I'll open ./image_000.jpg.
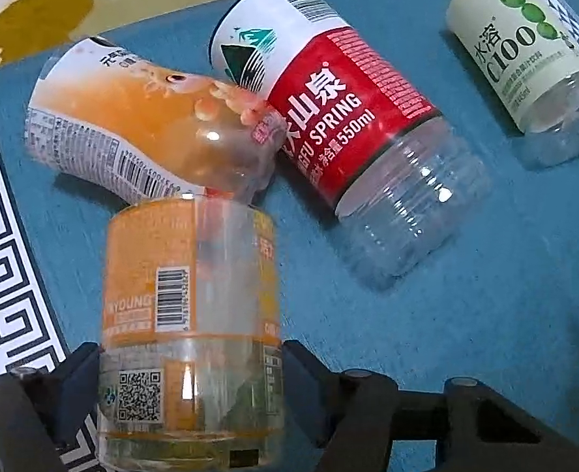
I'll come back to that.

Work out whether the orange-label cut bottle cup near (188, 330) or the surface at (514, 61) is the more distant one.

The surface at (514, 61).

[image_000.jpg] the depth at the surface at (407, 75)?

The camera is 0.260 meters from the surface at (407, 75).

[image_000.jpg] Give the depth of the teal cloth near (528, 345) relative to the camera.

0.215 meters from the camera.

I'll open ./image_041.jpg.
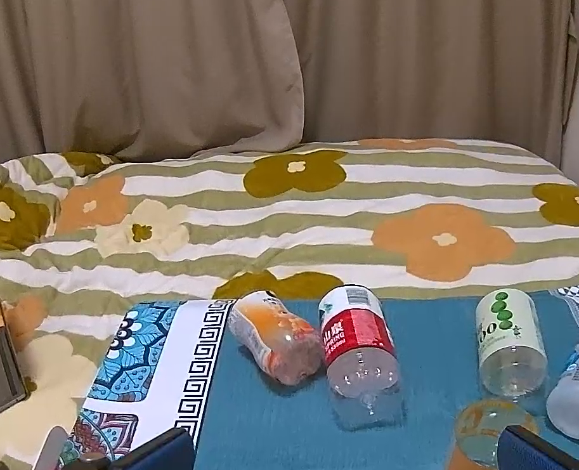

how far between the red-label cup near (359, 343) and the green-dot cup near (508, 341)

It comes to 0.127 meters.

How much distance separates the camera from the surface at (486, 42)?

The depth is 1.374 meters.

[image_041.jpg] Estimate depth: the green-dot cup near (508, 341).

Estimated at 0.358 meters.

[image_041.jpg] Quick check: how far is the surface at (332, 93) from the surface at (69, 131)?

Somewhere around 0.900 meters.

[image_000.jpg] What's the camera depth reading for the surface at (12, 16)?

Approximately 0.454 meters.

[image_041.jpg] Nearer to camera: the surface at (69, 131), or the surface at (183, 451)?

The surface at (183, 451), I think.

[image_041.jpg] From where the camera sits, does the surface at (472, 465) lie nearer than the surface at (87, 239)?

yep

